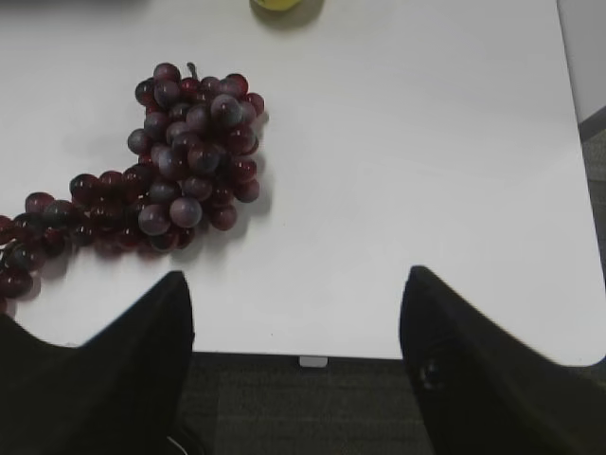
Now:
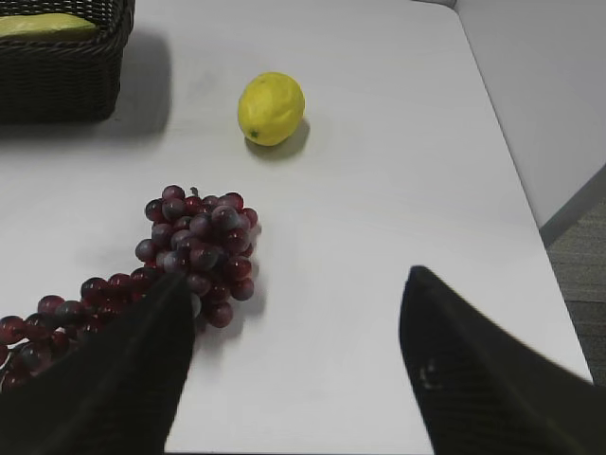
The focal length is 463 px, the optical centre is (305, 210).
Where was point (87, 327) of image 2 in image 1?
[80, 228]
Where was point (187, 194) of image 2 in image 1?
[183, 74]
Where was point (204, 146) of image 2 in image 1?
[201, 9]
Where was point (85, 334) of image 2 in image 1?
[79, 235]
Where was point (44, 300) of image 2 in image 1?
[32, 198]
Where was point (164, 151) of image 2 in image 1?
[153, 14]
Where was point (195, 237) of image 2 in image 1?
[193, 133]
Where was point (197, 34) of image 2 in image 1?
out of view
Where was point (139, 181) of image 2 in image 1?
[127, 53]
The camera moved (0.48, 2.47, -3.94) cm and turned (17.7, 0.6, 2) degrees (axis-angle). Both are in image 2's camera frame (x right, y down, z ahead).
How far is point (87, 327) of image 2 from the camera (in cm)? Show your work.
In image 1: (80, 228)
Lens distortion: small
Corrected for the turn = (80, 228) rotated by (-17.7, -0.6, -2) degrees = (62, 387)
Shift in y = 387 − 327 = 60 px
Pixels from centre = 387 − 210 = 177 px
Depth = (focal length × move down − pixels from centre × move ahead) / shift = (463 × 2.47 − 177 × (-3.94)) / 60 = (1143.61 − (-697.38)) / 60 = 1840.99 / 60 = 30.7 cm
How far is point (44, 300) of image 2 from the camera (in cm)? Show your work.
In image 1: (32, 198)
Lens distortion: small
Corrected for the turn = (32, 198) rotated by (-17.7, -0.6, -2) degrees = (15, 355)
Shift in y = 355 − 300 = 55 px
Pixels from centre = 355 − 210 = 145 px
Depth = (focal length × move down − pixels from centre × move ahead) / shift = (463 × 2.47 − 145 × (-3.94)) / 55 = (1143.61 − (-571.3)) / 55 = 1714.91 / 55 = 31.2 cm
